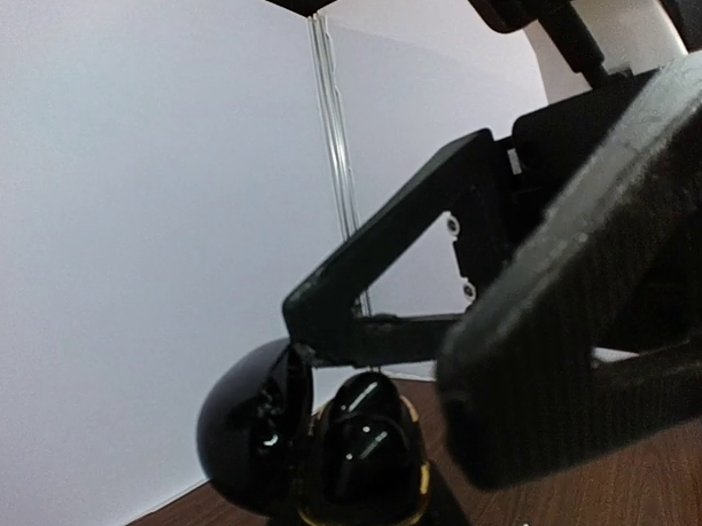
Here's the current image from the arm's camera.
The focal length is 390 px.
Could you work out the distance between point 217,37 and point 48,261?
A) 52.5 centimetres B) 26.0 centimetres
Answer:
A)
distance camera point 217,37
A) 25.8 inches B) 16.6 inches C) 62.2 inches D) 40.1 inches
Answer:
A)
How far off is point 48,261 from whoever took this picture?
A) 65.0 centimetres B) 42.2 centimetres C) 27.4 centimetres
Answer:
B)
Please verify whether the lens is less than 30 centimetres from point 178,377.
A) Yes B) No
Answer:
B)
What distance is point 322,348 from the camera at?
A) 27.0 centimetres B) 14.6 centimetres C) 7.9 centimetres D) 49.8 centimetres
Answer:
C)
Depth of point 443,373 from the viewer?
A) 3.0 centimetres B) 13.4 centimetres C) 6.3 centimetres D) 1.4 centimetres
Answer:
A)
